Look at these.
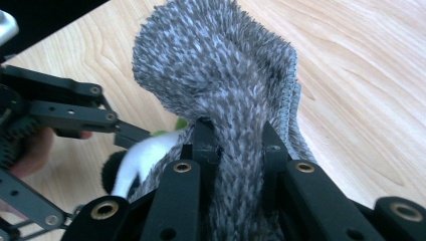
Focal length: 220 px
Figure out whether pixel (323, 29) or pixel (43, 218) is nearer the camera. pixel (43, 218)
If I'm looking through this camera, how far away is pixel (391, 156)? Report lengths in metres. 0.183 m
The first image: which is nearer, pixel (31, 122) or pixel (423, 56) pixel (31, 122)
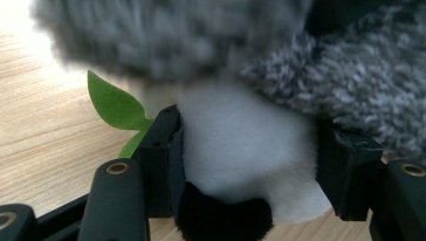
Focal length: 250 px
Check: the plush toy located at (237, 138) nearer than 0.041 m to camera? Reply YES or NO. NO
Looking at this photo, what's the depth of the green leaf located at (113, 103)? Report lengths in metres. 0.124 m
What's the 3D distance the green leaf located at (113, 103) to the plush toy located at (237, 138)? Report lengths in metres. 0.074 m
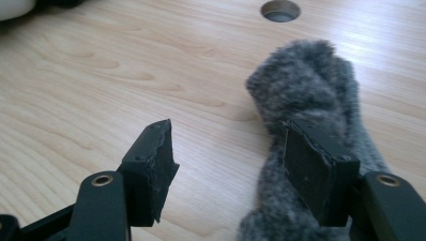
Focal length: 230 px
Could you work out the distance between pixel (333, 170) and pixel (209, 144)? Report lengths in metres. 0.138 m
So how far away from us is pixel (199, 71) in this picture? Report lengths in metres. 0.248 m
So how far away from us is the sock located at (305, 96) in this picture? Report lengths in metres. 0.147 m
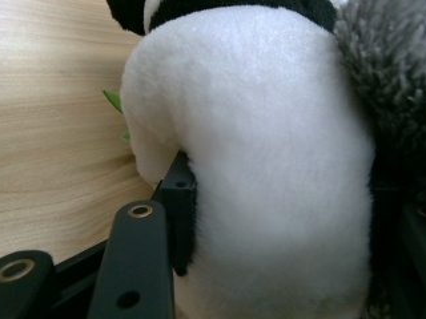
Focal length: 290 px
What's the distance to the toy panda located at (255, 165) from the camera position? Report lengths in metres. 0.077 m
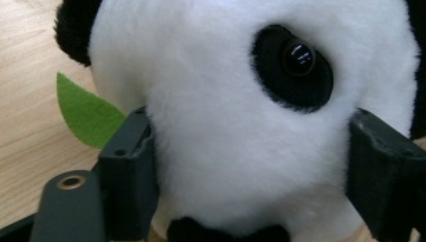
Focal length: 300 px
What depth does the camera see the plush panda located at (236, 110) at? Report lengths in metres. 0.089 m
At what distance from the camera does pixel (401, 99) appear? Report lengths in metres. 0.103 m
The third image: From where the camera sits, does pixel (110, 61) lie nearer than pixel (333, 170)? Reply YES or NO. NO
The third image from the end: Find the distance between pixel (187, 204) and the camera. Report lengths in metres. 0.173 m
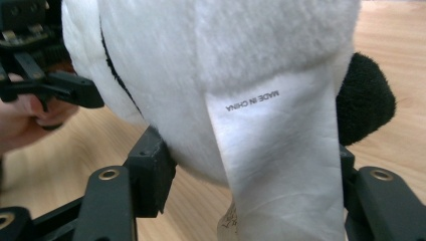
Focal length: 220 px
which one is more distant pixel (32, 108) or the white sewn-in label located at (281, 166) pixel (32, 108)
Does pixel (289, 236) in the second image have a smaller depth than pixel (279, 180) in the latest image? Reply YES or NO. NO
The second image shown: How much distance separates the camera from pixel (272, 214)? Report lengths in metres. 0.085 m
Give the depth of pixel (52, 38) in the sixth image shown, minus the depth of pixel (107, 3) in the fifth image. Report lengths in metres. 0.100 m
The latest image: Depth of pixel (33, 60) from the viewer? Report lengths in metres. 0.179 m
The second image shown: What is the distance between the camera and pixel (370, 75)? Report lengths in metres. 0.075 m
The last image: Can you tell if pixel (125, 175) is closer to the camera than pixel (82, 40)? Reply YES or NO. YES
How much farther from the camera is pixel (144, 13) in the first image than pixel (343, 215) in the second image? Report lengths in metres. 0.237 m
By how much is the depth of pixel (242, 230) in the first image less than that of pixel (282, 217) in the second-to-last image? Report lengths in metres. 0.026 m
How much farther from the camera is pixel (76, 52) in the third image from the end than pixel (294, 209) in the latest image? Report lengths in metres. 0.167 m
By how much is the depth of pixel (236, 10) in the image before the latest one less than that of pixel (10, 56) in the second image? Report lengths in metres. 0.083 m
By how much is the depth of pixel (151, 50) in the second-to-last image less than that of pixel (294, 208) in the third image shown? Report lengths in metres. 0.025 m
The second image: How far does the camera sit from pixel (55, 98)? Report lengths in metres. 0.161 m
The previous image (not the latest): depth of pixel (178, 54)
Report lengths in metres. 0.092 m
